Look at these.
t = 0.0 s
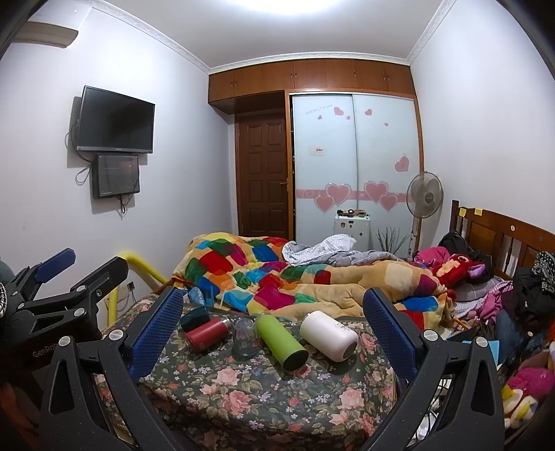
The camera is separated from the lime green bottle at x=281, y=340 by 0.45m.
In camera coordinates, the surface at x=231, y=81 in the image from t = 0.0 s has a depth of 2.26m.
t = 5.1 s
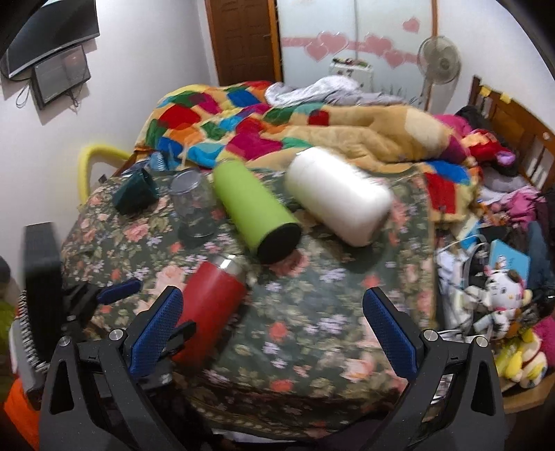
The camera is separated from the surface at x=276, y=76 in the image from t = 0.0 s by 2.11m.
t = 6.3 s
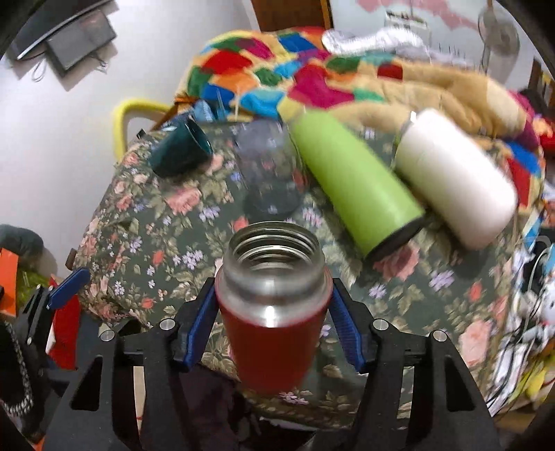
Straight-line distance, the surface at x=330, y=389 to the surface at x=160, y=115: 1.69m.
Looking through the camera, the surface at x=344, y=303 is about 0.09m away.
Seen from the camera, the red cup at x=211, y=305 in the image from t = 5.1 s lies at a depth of 0.20m.
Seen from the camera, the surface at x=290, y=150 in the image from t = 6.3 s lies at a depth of 0.19m.
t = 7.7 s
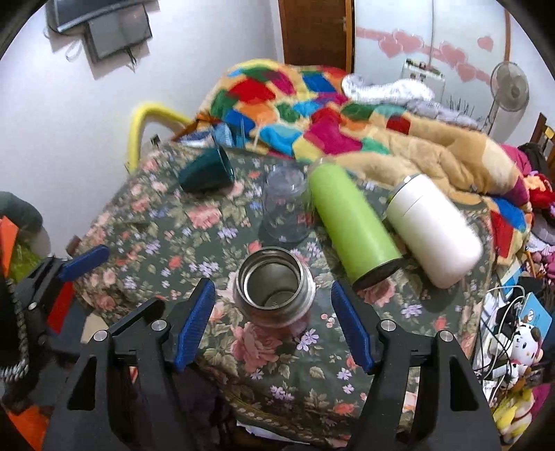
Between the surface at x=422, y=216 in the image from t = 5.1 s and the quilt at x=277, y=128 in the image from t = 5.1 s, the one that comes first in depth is the surface at x=422, y=216 in the image from t = 5.1 s.
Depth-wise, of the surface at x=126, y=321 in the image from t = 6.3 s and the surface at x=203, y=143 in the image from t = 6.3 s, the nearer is the surface at x=126, y=321 in the image from t = 6.3 s.
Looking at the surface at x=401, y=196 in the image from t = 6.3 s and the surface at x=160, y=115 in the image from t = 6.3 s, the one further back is the surface at x=160, y=115 in the image from t = 6.3 s.
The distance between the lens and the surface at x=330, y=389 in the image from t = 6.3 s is 0.15m.
